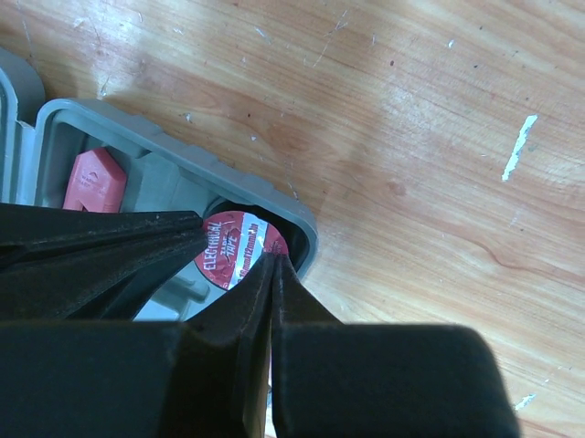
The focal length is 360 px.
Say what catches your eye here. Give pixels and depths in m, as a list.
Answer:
- round disc (233, 246): 0.148 m

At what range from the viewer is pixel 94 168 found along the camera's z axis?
154 millimetres

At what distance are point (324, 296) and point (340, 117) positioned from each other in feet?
0.293

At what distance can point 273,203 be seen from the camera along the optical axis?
0.471ft

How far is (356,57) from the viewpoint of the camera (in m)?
0.131

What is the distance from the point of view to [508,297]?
16.4cm

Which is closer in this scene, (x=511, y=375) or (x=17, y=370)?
(x=17, y=370)

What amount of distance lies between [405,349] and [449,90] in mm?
125

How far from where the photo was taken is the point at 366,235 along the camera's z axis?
162 mm

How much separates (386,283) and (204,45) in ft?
0.433

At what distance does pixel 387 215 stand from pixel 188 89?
0.328 ft

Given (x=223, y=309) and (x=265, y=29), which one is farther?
(x=265, y=29)

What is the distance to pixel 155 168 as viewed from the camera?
161 millimetres

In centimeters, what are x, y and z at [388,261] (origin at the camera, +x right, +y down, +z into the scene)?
(4.6, 2.1, 16.6)

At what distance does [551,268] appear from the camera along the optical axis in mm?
155

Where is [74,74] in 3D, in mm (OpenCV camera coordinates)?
(-93, -62, 152)

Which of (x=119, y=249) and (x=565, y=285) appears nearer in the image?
(x=119, y=249)

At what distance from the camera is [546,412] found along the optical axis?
0.625 ft
